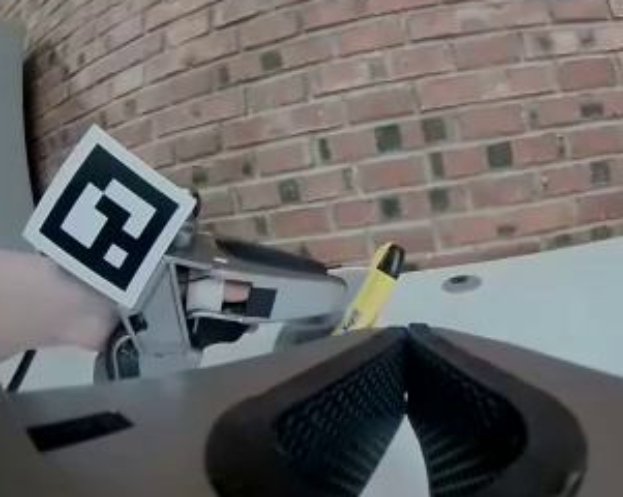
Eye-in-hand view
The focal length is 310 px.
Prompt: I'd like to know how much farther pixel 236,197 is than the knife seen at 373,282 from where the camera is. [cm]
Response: About 33.3 cm.

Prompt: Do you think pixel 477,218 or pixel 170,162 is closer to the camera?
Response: Pixel 477,218.

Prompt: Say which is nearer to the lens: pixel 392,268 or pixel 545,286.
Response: Pixel 392,268.

